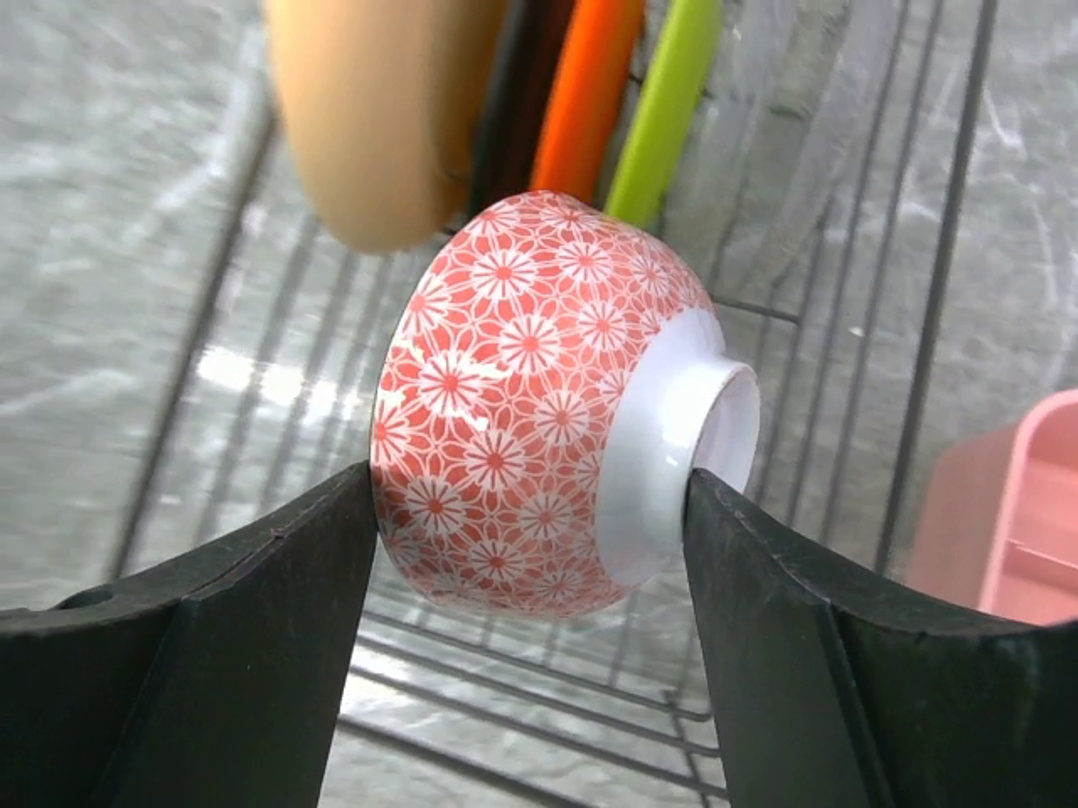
### From the orange plate at pixel (593, 66), how far is the green plate at pixel (683, 58)?
Close to 3.0 cm.

### What is the depth value of the red flower-patterned bowl?
13.1 cm from the camera.

### What gripper opening do I need for the red flower-patterned bowl?
Probably around 9.5 cm.

### Find the distance between the green plate at pixel (683, 58) and the camera.
I'd say 21.6 cm.

### So how far away from us is the orange plate at pixel (593, 66) in this picture?
About 22.3 cm from the camera.

